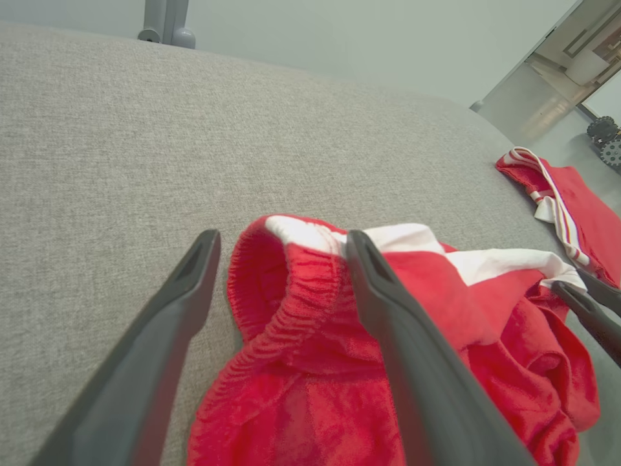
Of point column 170, row 206 and point column 466, row 191, the more distant from the viewpoint is point column 466, row 191.
Seen from the camera, of point column 554, row 192 and point column 288, row 210 the further one is point column 554, row 192.
The z-distance from the camera to point column 176, row 437 is 107 millimetres.
